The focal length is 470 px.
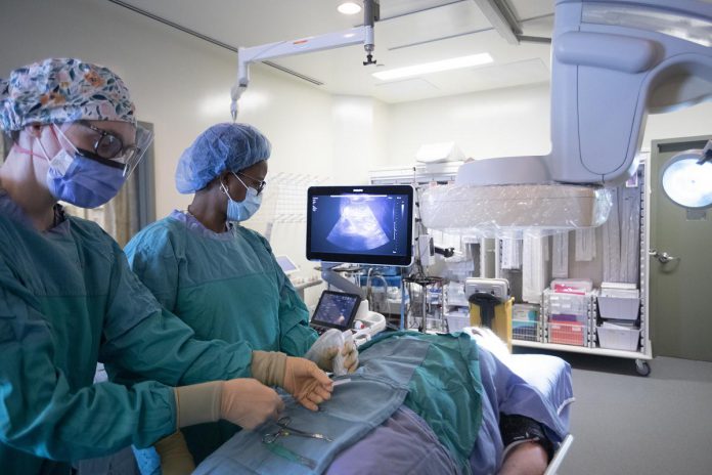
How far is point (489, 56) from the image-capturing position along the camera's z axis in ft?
12.9

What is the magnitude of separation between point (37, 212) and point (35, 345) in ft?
1.07

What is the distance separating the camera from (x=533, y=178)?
33.4 inches

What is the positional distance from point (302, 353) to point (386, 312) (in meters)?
2.34

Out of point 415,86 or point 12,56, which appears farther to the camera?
point 415,86

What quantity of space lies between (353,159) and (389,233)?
3.03 m

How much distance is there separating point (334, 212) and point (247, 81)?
0.72 meters

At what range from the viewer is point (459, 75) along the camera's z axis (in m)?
4.42

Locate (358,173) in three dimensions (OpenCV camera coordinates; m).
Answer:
(0.03, -0.69, 5.12)

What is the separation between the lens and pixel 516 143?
489 cm

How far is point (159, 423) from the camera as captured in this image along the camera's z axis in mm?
920

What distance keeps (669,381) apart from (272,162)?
147 inches

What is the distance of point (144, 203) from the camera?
3.14 meters

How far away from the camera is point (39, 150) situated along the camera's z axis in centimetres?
97

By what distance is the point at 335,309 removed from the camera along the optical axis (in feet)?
8.15

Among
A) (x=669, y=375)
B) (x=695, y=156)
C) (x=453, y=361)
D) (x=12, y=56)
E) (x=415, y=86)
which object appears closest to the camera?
(x=695, y=156)

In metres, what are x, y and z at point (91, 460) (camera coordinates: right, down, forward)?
(-0.74, 0.62, 1.32)

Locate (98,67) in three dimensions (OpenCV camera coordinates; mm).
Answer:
(-566, -375, 1038)

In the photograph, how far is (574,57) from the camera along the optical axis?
2.48 ft

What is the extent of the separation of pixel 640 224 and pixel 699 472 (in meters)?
1.98

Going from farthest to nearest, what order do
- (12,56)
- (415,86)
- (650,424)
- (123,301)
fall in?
1. (415,86)
2. (650,424)
3. (12,56)
4. (123,301)

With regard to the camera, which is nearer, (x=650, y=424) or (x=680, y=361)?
(x=650, y=424)

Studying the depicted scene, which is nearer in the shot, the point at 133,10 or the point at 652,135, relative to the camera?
the point at 133,10
